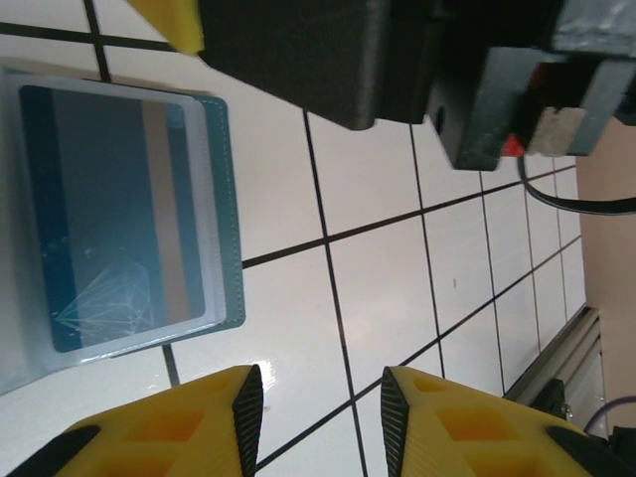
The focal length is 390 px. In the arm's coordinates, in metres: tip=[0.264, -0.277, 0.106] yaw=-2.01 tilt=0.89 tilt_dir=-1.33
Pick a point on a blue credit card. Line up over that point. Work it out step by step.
Blue credit card: at (109, 219)
Going straight down, the gripper lands at: (175, 335)
Offset right in the image ≈ -0.025 m
Offset up in the image ≈ 0.044 m
Image right, in the arm's axes = (cos(yaw), sin(yaw)) = (cos(-2.01), sin(-2.01)) = (-0.425, -0.905)
Image up, in the arm's axes = (-sin(yaw), cos(yaw)) = (0.905, -0.425)
Move = offset right × image right + offset up × image up = -0.025 × (-0.425, -0.905) + 0.044 × (0.905, -0.425) = (0.050, 0.004) m
New position = tip + move = (0.264, -0.277) + (0.050, 0.004) = (0.314, -0.273) m
Distance to move = √(0.050² + 0.004²) = 0.050 m
Lined up before moving (within 0.02 m)? 0.050 ≥ 0.02, so no
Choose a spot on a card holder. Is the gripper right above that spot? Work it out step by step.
Card holder: at (225, 199)
Going straight down, the gripper lands at: (175, 335)
Offset right in the image ≈ 0.022 m
Offset up in the image ≈ 0.056 m
Image right, in the arm's axes = (cos(yaw), sin(yaw)) = (cos(-2.01), sin(-2.01)) = (-0.425, -0.905)
Image up, in the arm's axes = (-sin(yaw), cos(yaw)) = (0.905, -0.425)
Move = offset right × image right + offset up × image up = 0.022 × (-0.425, -0.905) + 0.056 × (0.905, -0.425) = (0.041, -0.044) m
New position = tip + move = (0.264, -0.277) + (0.041, -0.044) = (0.305, -0.321) m
Distance to move = √(0.041² + (-0.044)²) = 0.060 m
Lined up (within 0.02 m)? 0.060 ≥ 0.02, so no
